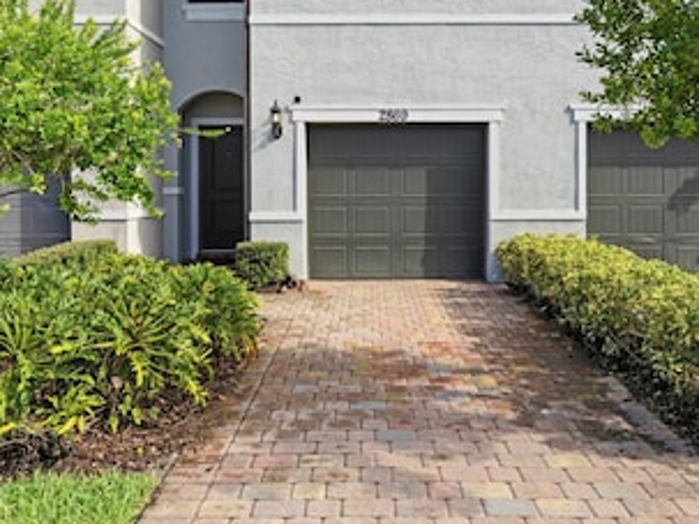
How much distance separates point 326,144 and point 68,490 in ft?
28.0

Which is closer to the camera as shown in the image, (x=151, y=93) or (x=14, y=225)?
(x=151, y=93)

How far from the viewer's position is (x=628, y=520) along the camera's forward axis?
4074 millimetres

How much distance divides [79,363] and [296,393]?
181 centimetres

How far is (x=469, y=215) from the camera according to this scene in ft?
40.4

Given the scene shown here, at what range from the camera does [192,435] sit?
5.37m

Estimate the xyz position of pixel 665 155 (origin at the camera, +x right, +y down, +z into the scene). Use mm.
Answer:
(4937, -1663, 12037)

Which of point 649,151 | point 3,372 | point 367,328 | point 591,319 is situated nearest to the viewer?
point 3,372

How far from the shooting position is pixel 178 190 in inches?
543

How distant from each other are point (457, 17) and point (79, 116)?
8441mm

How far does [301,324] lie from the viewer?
917cm

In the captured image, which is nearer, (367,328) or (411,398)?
(411,398)

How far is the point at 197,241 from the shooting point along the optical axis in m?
13.9

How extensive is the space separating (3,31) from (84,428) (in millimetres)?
2383

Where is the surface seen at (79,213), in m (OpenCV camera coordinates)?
(-1.75, -0.32, 5.13)

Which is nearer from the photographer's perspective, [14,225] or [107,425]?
[107,425]

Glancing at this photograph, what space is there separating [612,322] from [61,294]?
4.55 metres

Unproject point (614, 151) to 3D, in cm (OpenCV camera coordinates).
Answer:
(413, -173, 1202)

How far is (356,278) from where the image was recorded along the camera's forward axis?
12402mm

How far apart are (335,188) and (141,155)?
756 cm

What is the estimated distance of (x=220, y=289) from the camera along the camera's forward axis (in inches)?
271

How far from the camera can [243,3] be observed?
13218 millimetres

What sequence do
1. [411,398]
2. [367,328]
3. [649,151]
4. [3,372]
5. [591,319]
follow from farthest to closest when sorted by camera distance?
1. [649,151]
2. [367,328]
3. [591,319]
4. [411,398]
5. [3,372]
